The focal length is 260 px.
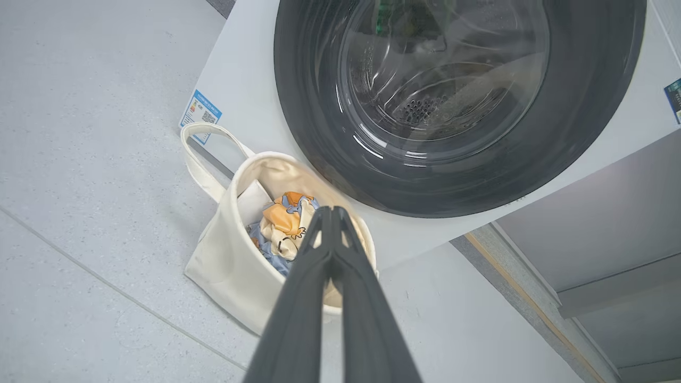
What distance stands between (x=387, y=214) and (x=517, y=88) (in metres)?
0.327

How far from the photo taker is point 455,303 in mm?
1092

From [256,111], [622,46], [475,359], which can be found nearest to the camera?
[622,46]

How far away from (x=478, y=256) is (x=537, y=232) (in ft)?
1.826

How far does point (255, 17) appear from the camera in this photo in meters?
0.415

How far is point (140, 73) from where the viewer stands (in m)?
0.636

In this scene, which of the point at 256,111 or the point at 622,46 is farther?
the point at 256,111

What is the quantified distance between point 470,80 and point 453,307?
3.152 feet

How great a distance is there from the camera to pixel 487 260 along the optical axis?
1.391 m

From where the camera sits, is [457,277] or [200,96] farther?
[457,277]

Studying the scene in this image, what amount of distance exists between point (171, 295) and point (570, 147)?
0.675 m

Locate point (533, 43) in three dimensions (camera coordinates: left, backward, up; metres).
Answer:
(-0.254, -0.337, 0.192)

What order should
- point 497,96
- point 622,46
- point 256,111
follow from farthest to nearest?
point 256,111 → point 497,96 → point 622,46

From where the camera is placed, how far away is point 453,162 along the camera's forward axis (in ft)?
1.481

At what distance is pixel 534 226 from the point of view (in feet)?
5.238

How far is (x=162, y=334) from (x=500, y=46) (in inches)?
26.33

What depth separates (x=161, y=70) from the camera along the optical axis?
689mm

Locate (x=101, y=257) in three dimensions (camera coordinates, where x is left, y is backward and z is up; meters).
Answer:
(0.386, -0.406, -0.112)

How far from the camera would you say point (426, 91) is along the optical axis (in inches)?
17.01

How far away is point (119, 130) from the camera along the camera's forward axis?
1.732 ft

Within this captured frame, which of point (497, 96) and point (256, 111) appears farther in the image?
point (256, 111)

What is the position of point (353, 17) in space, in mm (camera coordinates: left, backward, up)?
(-17, -386, 253)

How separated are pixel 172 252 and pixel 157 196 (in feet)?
0.399
